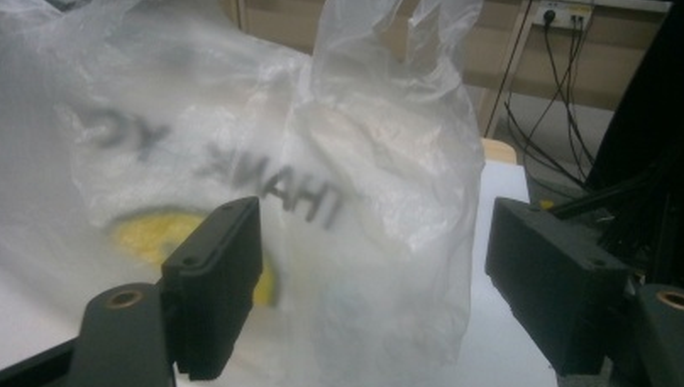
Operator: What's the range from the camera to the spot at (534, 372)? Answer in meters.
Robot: 0.233 meters
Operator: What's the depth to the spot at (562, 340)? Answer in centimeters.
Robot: 7.1 centimeters
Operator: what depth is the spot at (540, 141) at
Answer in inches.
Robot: 65.6 inches
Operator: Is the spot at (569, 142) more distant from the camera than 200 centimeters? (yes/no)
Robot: no
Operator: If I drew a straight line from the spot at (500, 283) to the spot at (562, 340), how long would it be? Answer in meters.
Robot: 0.023 meters
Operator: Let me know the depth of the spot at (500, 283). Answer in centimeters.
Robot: 9.3 centimeters
